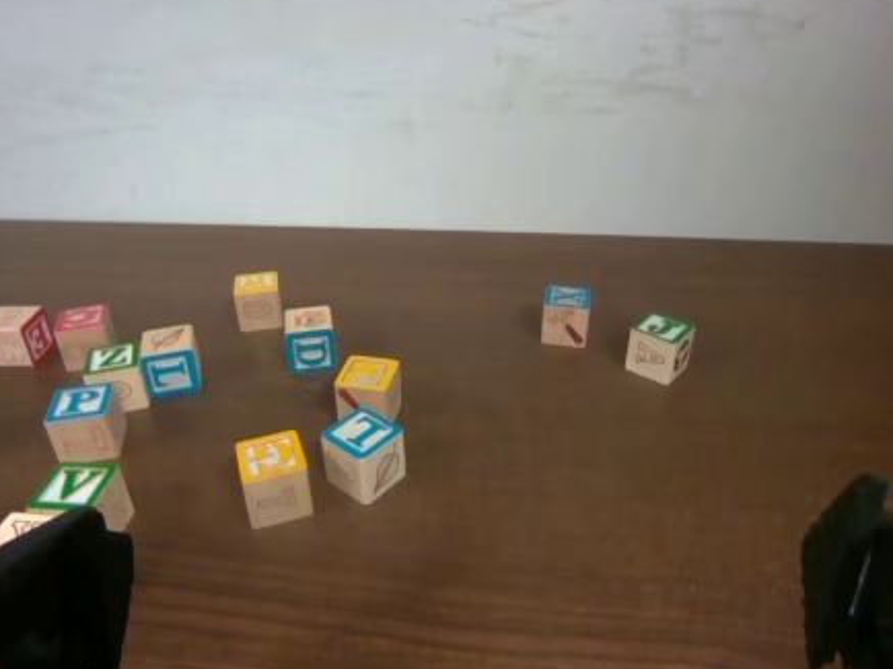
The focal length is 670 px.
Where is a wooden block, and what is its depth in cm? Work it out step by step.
Position in the image: (363, 439)
Edges: (330, 481), (399, 426)
Span in the image = √((399 − 330)² + (481 − 426)²) = 88 px
True span ≈ 4.6 cm
Distance from the camera = focal length × true span / span in the image = 670 × 4.6 / 88 = 35.0 cm
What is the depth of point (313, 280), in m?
0.551
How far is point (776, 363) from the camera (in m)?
0.443
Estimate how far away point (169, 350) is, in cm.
40.5
